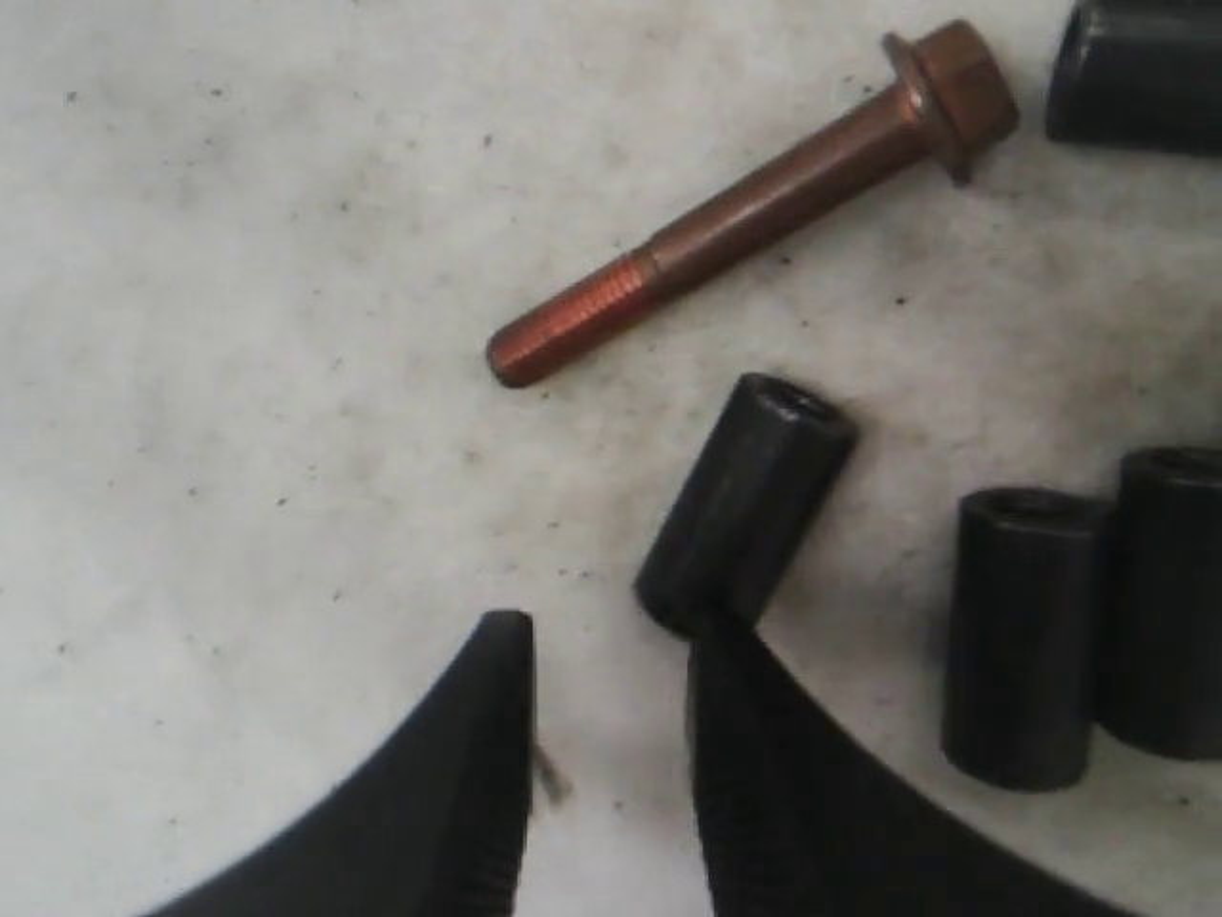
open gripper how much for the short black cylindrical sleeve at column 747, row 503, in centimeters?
1.6 centimeters.

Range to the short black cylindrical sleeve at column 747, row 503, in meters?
0.119 meters.

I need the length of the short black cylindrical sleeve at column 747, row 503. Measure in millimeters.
37 millimeters.

